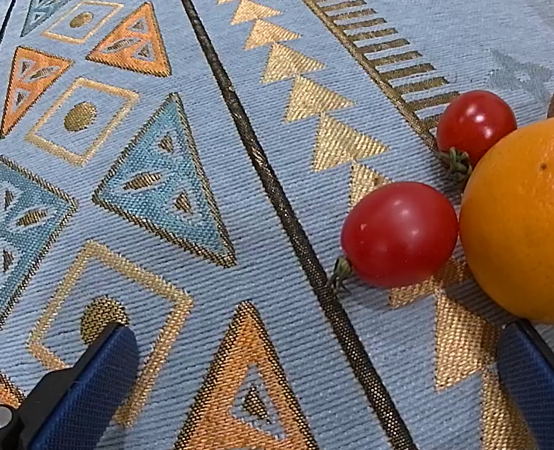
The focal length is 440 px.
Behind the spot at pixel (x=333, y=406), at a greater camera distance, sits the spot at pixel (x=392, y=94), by 6.2cm.
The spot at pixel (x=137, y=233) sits 14.1cm from the camera.
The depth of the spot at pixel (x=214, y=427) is 10.6cm.
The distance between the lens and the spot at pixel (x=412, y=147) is 15.1cm.
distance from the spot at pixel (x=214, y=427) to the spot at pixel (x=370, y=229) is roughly 6.6cm
